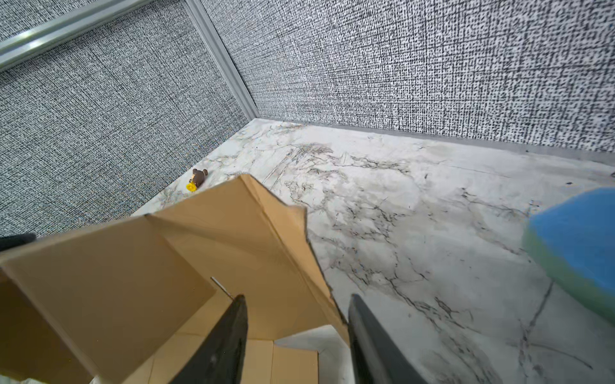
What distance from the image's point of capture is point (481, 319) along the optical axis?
0.512 feet

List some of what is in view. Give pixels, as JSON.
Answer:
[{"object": "blue sponge", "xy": [578, 245]}]

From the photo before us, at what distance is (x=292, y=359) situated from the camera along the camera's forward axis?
0.18 meters

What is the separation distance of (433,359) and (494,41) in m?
0.30

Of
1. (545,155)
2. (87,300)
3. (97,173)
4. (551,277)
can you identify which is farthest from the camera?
(97,173)

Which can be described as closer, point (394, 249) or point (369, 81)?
point (394, 249)

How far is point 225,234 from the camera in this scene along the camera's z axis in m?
0.12

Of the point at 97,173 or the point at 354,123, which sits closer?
the point at 354,123

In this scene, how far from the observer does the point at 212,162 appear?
2.015 feet

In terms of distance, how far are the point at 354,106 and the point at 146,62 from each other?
0.58m

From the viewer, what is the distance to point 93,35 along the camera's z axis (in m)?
0.52

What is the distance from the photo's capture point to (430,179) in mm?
260

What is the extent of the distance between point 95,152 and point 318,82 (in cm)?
61.3

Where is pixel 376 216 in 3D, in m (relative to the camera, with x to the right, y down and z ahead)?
(0.093, 0.036, 0.255)

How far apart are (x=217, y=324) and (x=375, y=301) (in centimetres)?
16.3

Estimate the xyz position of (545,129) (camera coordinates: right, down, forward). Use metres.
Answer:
(0.278, -0.058, 0.241)

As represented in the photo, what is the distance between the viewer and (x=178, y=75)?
2.114 feet

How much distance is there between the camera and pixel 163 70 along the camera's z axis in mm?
621
